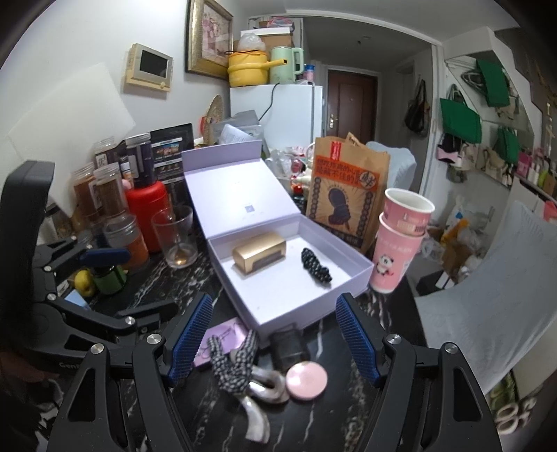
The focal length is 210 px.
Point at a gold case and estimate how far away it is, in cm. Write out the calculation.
Position in the image: (259, 253)
Edge pixels: (235, 263), (285, 239)
Span in the image = √((285 - 235)² + (263 - 239)²) = 55 px
Actual span ≈ 11.0 cm
Depth = focal length × actual span / span in the image = 210 × 11.0 / 55 = 42.0 cm
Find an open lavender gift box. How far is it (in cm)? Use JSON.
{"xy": [315, 315], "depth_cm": 30.0}
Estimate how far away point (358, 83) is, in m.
2.876
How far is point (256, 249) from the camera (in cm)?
40.6
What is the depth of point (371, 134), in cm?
334.4
